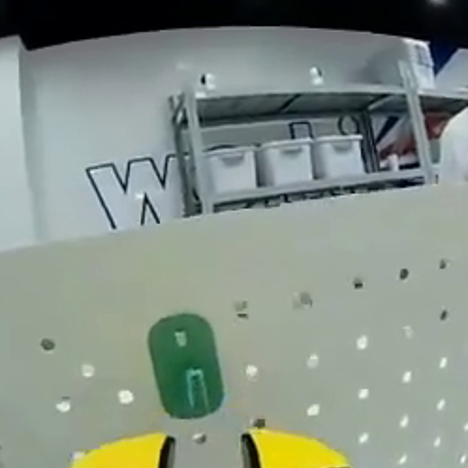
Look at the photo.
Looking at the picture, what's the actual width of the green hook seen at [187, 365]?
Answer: 2.6 centimetres.
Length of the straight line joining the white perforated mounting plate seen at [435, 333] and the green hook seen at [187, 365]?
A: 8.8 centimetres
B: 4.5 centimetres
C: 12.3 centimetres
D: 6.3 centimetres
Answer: C
